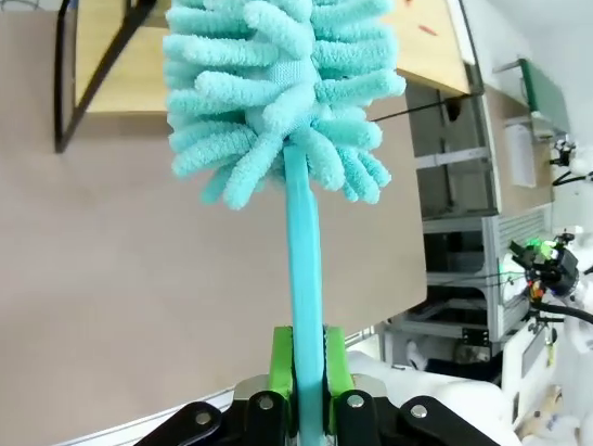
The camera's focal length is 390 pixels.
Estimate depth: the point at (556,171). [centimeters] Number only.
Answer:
206.1
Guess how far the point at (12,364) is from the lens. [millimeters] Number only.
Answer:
380
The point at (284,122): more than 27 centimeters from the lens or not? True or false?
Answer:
false
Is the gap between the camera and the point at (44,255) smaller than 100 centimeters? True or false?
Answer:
true
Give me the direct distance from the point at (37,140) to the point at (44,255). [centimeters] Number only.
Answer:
14.9
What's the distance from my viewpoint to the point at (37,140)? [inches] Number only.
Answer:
16.6
